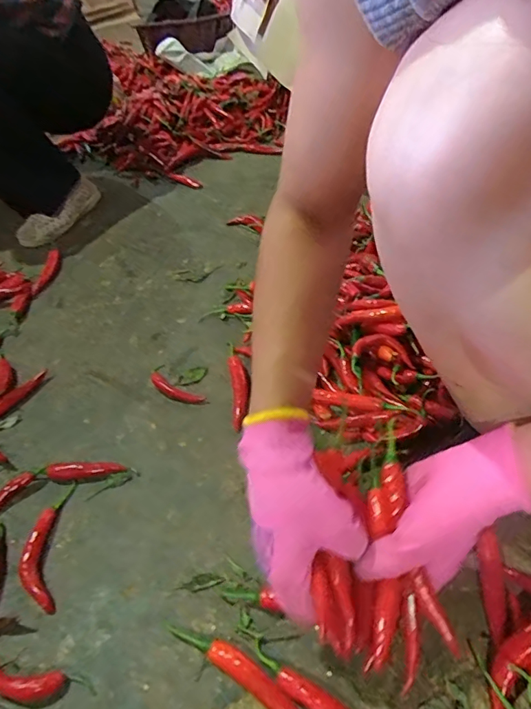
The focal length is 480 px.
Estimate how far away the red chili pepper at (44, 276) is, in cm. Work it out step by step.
Edge pixels: (58, 250), (33, 297)
Physical span: about 10.2 cm
Apparent span = sqrt((58 - 33)^2 + (297 - 250)^2) = 53 px
Depth = focal length * physical span / apparent span = 480 * 10.2 / 53 = 92.4 cm
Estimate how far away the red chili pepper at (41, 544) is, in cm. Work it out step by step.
Edge pixels: (72, 484), (50, 614)
Physical span: about 14.2 cm
Apparent span = sqrt((72 - 50)^2 + (614 - 484)^2) = 132 px
Depth = focal length * physical span / apparent span = 480 * 14.2 / 132 = 51.6 cm
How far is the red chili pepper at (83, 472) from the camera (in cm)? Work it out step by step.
Edge pixels: (38, 474), (128, 469)
Physical span: about 10.8 cm
Apparent span = sqrt((128 - 38)^2 + (474 - 469)^2) = 90 px
Depth = focal length * physical span / apparent span = 480 * 10.8 / 90 = 57.6 cm
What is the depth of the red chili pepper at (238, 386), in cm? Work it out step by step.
Edge pixels: (233, 349), (240, 431)
Physical span: about 11.3 cm
Apparent span = sqrt((240 - 233)^2 + (431 - 349)^2) = 82 px
Depth = focal length * physical span / apparent span = 480 * 11.3 / 82 = 66.1 cm
